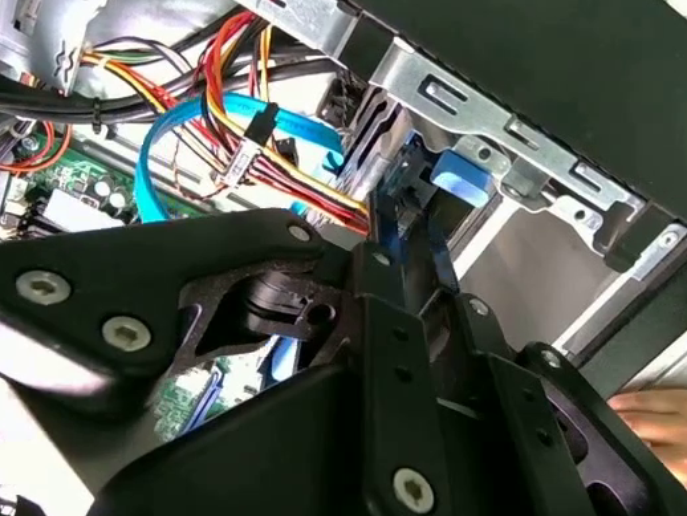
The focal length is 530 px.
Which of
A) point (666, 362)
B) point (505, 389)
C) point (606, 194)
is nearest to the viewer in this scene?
point (505, 389)

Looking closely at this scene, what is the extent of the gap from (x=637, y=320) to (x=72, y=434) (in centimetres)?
15.2

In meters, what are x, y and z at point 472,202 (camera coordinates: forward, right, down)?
(0.150, 0.037, -0.016)

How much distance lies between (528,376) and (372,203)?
0.247ft

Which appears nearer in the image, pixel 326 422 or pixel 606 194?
pixel 326 422

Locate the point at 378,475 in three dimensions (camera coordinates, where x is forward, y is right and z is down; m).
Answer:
(0.063, 0.004, 0.027)

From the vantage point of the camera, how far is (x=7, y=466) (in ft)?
0.245

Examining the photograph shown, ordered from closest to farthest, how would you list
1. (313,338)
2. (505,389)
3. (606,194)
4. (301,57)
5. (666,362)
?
1. (505,389)
2. (313,338)
3. (606,194)
4. (301,57)
5. (666,362)

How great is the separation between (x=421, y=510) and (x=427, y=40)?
98 millimetres

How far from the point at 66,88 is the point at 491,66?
19.6 cm

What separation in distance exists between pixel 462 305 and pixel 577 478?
0.164ft

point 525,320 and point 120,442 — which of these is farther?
point 525,320

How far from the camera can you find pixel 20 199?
295 mm

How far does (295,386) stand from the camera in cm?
8.1

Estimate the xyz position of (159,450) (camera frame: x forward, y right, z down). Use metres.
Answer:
(0.064, -0.022, 0.024)

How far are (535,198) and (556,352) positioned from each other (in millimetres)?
53

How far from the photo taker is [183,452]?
2.50 inches

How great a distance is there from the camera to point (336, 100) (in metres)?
0.266

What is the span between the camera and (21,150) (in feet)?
0.973

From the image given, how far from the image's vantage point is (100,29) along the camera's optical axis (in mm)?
278

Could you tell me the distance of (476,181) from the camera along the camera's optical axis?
0.147 meters

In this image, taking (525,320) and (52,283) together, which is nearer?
(52,283)

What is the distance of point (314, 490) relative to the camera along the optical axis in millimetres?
66
